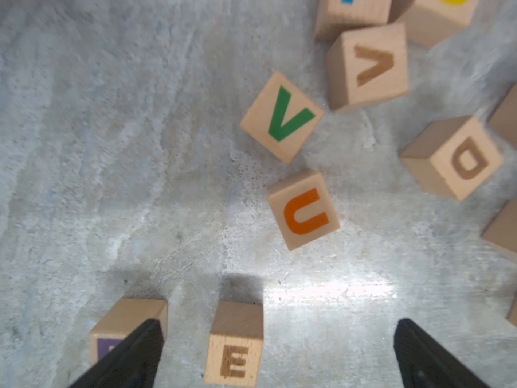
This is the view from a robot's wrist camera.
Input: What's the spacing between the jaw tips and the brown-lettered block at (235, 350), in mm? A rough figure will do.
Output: Approx. 57mm.
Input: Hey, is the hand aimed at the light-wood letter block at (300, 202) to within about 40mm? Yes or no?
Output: Yes.
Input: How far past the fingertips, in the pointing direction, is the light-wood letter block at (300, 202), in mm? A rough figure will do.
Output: Approx. 44mm.
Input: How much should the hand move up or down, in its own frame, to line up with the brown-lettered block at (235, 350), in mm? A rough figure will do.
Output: Down by 47mm.
